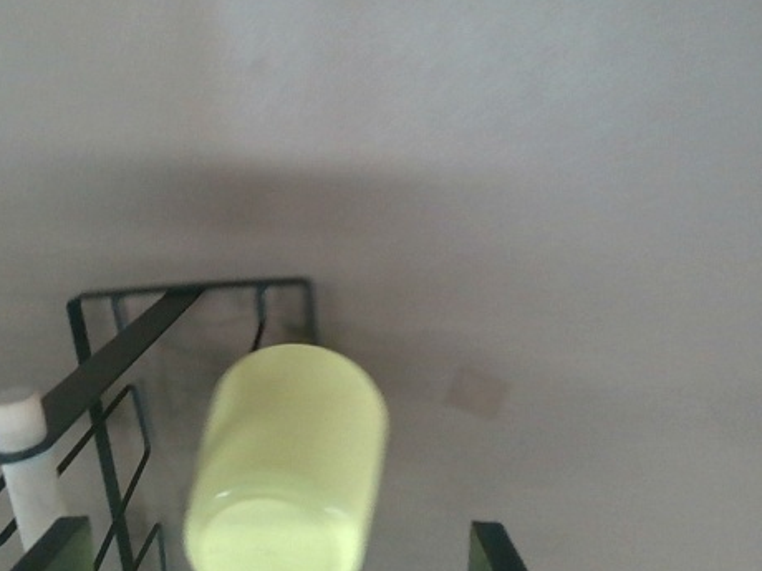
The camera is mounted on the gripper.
<question>how far in front of the tool tip is the yellow cup at pixel (287, 474), along the approach
Tell me briefly.</question>
<answer>0.046 m from the fingertips.</answer>
